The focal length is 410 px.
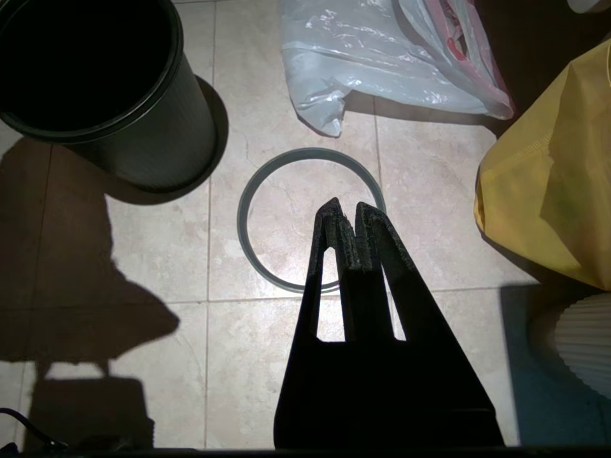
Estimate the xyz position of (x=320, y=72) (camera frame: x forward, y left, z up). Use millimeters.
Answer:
(693, -26, 266)

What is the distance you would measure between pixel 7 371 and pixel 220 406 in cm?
36.5

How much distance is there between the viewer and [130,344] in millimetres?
687

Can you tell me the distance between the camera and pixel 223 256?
71.2 centimetres

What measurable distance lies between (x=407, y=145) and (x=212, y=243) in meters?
0.39

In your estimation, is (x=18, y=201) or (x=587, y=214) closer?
(x=587, y=214)

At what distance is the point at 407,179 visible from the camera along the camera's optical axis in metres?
0.72

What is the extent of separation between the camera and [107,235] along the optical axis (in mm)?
735

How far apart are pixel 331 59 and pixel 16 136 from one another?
606 millimetres

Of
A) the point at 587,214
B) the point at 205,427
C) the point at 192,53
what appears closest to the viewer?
the point at 587,214

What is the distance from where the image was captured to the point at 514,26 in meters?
0.76

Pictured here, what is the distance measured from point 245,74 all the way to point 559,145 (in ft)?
1.82

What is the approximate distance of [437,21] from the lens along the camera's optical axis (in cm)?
63.6

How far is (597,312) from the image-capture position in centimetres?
49.2

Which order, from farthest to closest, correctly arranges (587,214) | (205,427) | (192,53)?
(192,53)
(205,427)
(587,214)

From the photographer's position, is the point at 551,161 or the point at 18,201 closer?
the point at 551,161

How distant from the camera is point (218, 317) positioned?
2.255ft

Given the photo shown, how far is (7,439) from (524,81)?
1.07 m

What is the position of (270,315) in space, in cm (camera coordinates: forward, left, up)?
(68.2, 5.8, -14.3)

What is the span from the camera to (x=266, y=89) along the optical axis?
77.6 centimetres

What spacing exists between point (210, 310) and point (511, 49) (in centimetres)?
72.6

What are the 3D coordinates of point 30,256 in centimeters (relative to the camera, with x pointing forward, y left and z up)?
(73.4, 48.3, -4.9)

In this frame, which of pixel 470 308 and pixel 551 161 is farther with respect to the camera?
pixel 470 308
